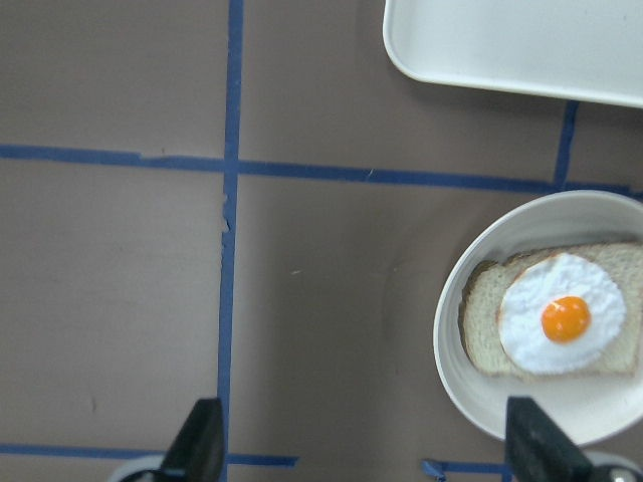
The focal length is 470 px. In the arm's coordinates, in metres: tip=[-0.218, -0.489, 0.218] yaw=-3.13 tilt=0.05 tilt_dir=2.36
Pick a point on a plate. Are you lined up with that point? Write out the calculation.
Plate: at (593, 409)
Where the gripper would land: (333, 280)
Offset right in the picture ≈ 0.204 m
Offset up in the picture ≈ -0.108 m
Picture right, in the arm's axes = (cos(yaw), sin(yaw)) = (cos(-3.13), sin(-3.13)) = (-1.000, -0.012)
Picture up, in the arm's axes = (-sin(yaw), cos(yaw)) = (0.012, -1.000)
Move = offset right * picture right + offset up * picture up = 0.204 * (-1.000, -0.012) + (-0.108) * (0.012, -1.000) = (-0.205, 0.106) m
Goal = tip + move = (-0.218, -0.489) + (-0.205, 0.106) = (-0.423, -0.383) m
Distance to move = sqrt((-0.205)^2 + 0.106^2) = 0.231 m
Lined up (within 0.02 m)? 0.231 >= 0.02, so no
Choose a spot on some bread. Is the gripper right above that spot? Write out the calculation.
Bread: at (619, 258)
Where the gripper would land: (333, 280)
Offset right in the picture ≈ 0.206 m
Offset up in the picture ≈ 0.015 m
Picture right, in the arm's axes = (cos(yaw), sin(yaw)) = (cos(-3.13), sin(-3.13)) = (-1.000, -0.012)
Picture up, in the arm's axes = (-sin(yaw), cos(yaw)) = (0.012, -1.000)
Move = offset right * picture right + offset up * picture up = 0.206 * (-1.000, -0.012) + 0.015 * (0.012, -1.000) = (-0.206, -0.017) m
Goal = tip + move = (-0.218, -0.489) + (-0.206, -0.017) = (-0.424, -0.506) m
Distance to move = sqrt((-0.206)^2 + (-0.017)^2) = 0.207 m
Lined up (within 0.02 m)? 0.207 >= 0.02, so no
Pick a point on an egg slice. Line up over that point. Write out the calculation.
Egg slice: at (561, 311)
Where the gripper would land: (333, 280)
Offset right in the picture ≈ 0.160 m
Offset up in the picture ≈ -0.020 m
Picture right, in the arm's axes = (cos(yaw), sin(yaw)) = (cos(-3.13), sin(-3.13)) = (-1.000, -0.012)
Picture up, in the arm's axes = (-sin(yaw), cos(yaw)) = (0.012, -1.000)
Move = offset right * picture right + offset up * picture up = 0.160 * (-1.000, -0.012) + (-0.020) * (0.012, -1.000) = (-0.160, 0.018) m
Goal = tip + move = (-0.218, -0.489) + (-0.160, 0.018) = (-0.378, -0.471) m
Distance to move = sqrt((-0.160)^2 + 0.018^2) = 0.161 m
Lined up before the move (within 0.02 m)? 0.161 >= 0.02, so no
